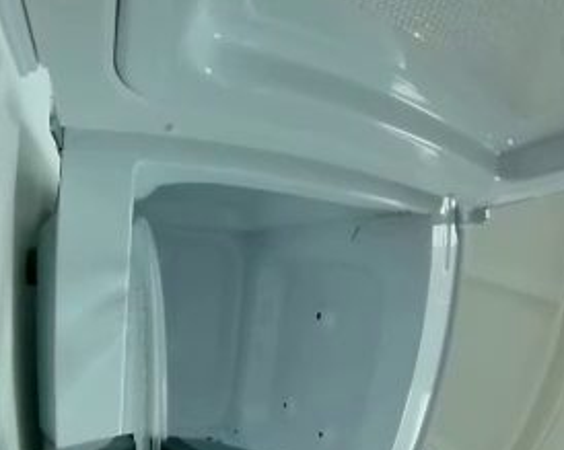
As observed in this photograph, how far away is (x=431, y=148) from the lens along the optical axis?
126 mm

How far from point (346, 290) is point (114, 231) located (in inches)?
8.03

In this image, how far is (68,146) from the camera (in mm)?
93

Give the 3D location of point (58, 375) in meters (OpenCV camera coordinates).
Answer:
(-0.078, 0.055, 0.083)

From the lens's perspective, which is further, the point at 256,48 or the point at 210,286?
the point at 210,286

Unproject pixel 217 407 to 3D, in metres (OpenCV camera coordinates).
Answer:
(-0.070, 0.239, 0.360)

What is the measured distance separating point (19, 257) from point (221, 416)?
362mm

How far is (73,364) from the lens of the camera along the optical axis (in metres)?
0.087

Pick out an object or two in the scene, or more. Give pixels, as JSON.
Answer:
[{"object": "plate", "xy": [149, 372]}]

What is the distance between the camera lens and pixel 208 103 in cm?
8.9

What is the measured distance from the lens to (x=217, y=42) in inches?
2.91

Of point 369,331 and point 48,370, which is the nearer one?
point 48,370

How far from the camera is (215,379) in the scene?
0.362 metres

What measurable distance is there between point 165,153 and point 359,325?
0.651ft

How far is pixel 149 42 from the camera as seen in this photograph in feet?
0.206

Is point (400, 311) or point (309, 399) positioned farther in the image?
point (309, 399)

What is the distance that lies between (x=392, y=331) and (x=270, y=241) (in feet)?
0.592

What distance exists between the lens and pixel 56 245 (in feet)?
0.291
